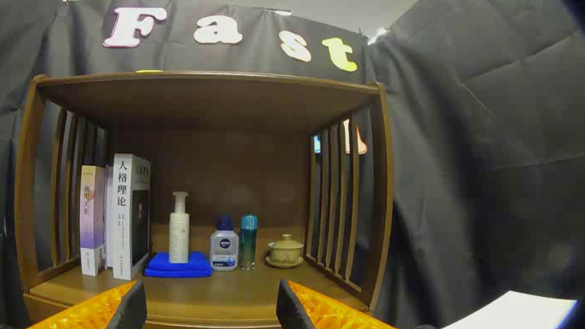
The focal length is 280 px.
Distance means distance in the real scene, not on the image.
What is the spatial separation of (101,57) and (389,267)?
68.66 inches

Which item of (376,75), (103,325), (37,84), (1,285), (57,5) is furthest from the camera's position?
(376,75)

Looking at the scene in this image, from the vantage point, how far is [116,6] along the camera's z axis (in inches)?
42.92

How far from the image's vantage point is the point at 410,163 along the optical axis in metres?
1.256

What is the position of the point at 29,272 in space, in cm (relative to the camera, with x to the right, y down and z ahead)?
(-37.1, 18.6, 23.5)

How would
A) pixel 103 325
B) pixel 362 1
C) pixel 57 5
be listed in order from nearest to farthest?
pixel 103 325 < pixel 57 5 < pixel 362 1

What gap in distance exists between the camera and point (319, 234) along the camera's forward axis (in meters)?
0.610

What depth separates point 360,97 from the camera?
450 millimetres

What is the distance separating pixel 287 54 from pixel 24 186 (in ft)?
4.920

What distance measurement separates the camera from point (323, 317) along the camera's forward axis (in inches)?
4.16

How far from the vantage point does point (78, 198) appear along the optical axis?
397 mm

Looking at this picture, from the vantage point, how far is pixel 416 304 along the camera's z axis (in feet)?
3.112

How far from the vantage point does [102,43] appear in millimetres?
967

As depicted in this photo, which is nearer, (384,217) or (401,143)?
(384,217)

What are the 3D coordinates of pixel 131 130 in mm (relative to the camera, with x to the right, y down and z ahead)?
(-403, -106, 610)

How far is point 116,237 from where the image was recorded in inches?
15.33

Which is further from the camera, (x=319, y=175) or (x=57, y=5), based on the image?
(x=57, y=5)

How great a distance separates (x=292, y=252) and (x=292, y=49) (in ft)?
4.519

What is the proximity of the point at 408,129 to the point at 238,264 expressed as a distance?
116.1cm

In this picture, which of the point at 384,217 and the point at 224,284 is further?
the point at 224,284

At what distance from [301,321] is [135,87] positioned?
1.324 ft

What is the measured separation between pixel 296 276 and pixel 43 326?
20.77 inches

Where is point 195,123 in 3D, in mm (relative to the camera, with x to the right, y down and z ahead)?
(-216, -109, 595)
